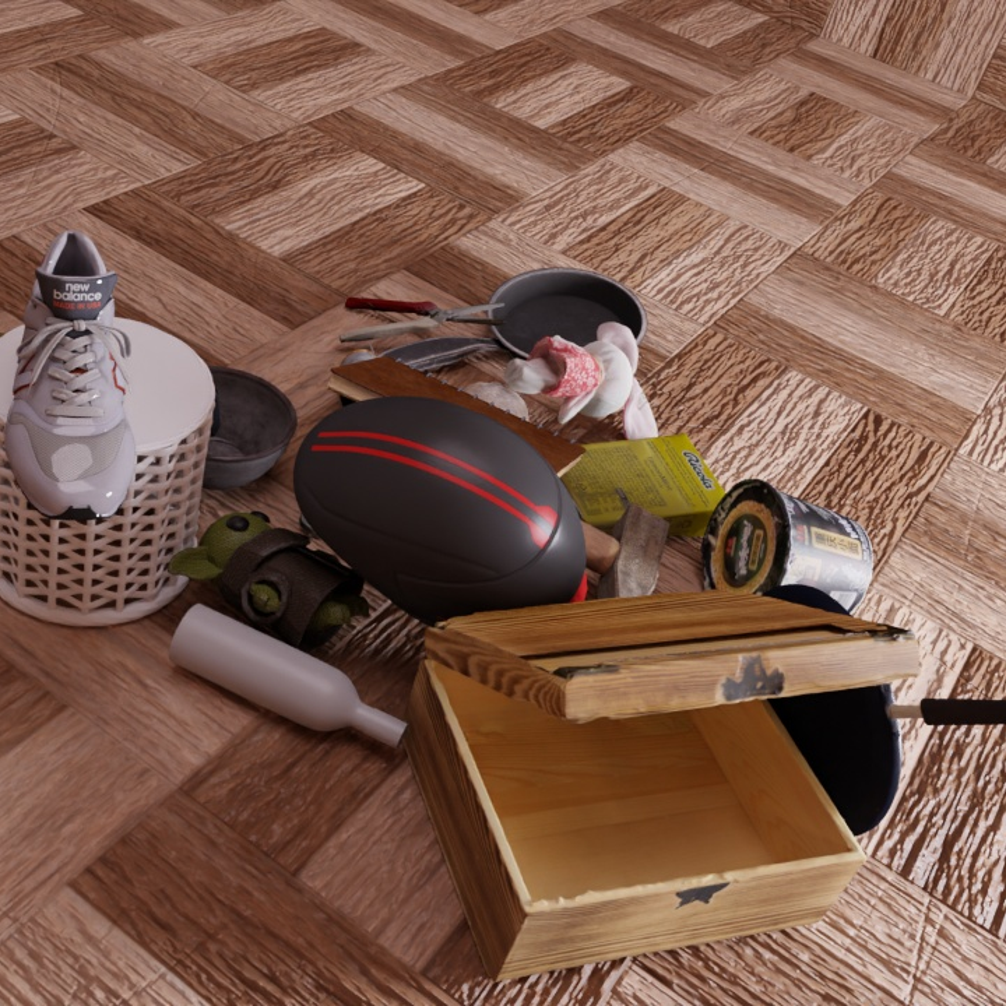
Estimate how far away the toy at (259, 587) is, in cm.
108.0
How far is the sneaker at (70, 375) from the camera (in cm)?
91.0
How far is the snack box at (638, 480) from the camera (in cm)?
130.9
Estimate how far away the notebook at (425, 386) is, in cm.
120.9
